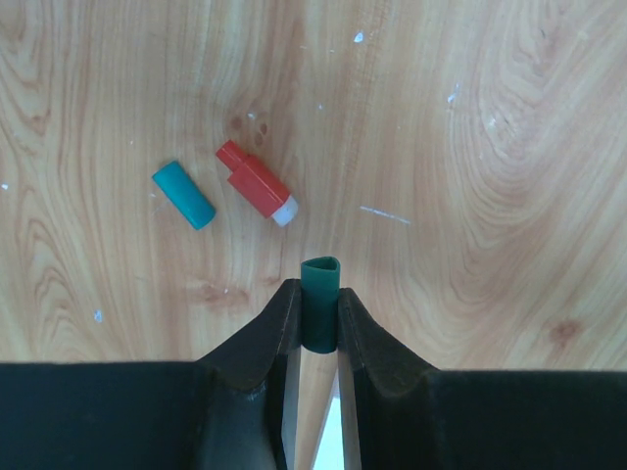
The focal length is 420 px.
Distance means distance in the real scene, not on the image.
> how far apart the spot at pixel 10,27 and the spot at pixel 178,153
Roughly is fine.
about 80 millimetres
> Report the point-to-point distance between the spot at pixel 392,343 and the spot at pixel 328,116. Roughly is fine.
about 103 millimetres
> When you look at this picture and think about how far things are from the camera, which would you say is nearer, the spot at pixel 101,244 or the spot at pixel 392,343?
the spot at pixel 392,343
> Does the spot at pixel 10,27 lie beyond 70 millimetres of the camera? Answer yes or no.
yes
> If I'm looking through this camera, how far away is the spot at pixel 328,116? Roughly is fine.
about 166 millimetres
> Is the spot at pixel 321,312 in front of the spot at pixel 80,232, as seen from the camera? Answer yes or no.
yes
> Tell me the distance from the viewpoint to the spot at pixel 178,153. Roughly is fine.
about 184 millimetres
